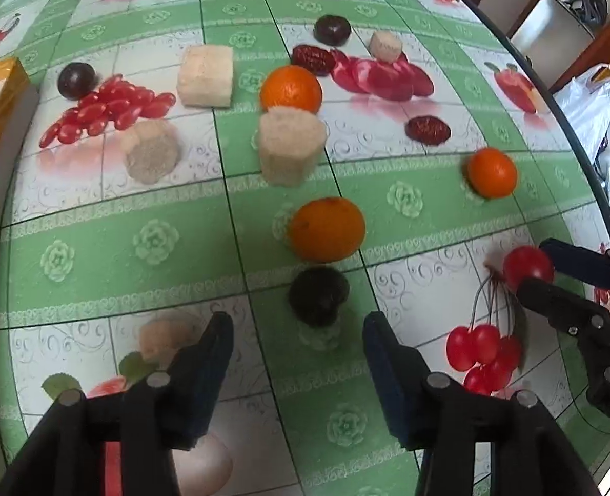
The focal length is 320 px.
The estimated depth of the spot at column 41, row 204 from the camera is 0.130 m.
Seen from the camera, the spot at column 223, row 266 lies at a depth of 0.141 m.
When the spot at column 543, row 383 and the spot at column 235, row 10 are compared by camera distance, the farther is the spot at column 235, row 10.
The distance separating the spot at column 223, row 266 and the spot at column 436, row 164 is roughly 0.144 m.
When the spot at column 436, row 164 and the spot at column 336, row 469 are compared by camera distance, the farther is the spot at column 436, row 164.
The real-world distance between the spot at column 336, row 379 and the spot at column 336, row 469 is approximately 0.046 m.
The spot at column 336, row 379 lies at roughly 0.134 m from the camera.
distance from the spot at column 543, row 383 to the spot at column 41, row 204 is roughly 0.330 m
